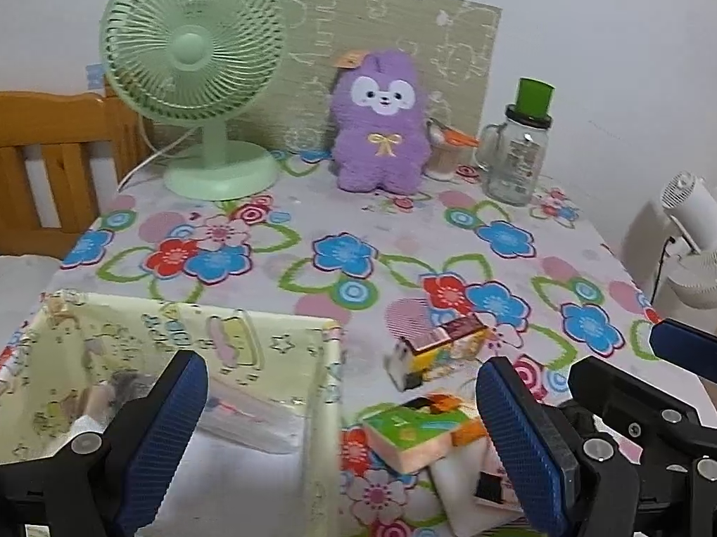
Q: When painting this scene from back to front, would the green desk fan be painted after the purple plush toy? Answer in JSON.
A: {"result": "yes"}
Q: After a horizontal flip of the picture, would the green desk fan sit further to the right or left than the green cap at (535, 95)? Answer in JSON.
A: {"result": "right"}
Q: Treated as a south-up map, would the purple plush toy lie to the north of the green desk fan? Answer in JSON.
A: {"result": "yes"}
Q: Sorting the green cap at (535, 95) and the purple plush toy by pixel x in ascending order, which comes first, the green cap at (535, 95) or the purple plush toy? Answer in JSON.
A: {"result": "the purple plush toy"}
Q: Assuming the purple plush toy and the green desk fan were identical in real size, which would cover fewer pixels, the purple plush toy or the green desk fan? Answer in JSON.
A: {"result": "the purple plush toy"}
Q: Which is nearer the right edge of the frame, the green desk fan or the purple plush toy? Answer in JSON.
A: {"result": "the purple plush toy"}
